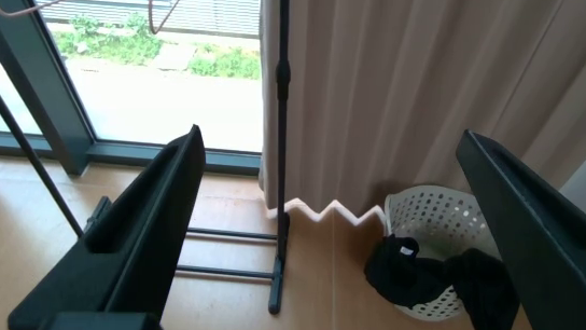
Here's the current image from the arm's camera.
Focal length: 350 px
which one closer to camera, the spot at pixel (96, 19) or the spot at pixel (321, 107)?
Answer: The spot at pixel (321, 107)
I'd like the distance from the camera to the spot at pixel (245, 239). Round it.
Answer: 4 feet
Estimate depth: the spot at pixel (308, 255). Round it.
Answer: 4 feet
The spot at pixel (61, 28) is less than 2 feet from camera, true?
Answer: No
